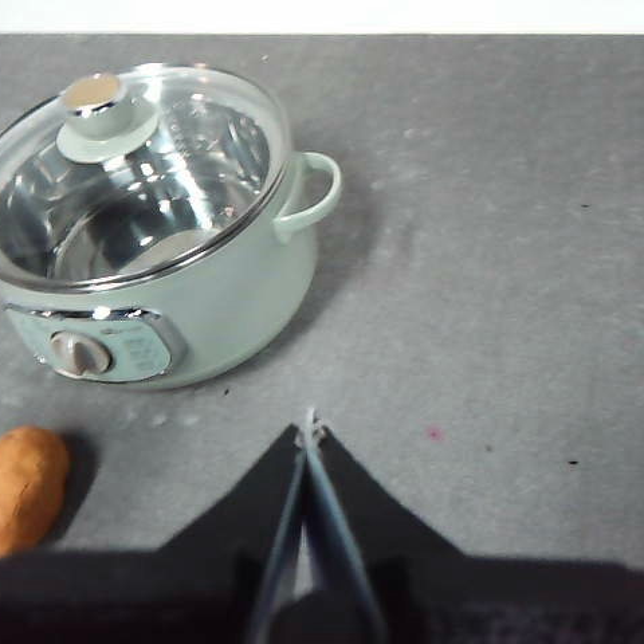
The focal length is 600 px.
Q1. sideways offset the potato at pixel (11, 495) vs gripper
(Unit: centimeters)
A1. left 18.9 cm

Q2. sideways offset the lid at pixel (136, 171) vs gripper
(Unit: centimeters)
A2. left 14.5 cm

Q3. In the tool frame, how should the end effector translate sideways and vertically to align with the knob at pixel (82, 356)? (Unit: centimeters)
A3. left 14.8 cm, down 9.1 cm

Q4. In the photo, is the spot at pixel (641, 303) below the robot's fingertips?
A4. no

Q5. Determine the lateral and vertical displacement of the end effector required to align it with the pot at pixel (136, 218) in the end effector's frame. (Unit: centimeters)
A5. left 15.4 cm, down 3.6 cm

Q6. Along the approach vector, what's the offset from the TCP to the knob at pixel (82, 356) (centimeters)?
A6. 24.2 cm

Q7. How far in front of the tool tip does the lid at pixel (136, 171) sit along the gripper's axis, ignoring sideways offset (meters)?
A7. 0.399 m

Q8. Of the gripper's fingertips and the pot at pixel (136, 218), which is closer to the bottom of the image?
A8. the gripper's fingertips

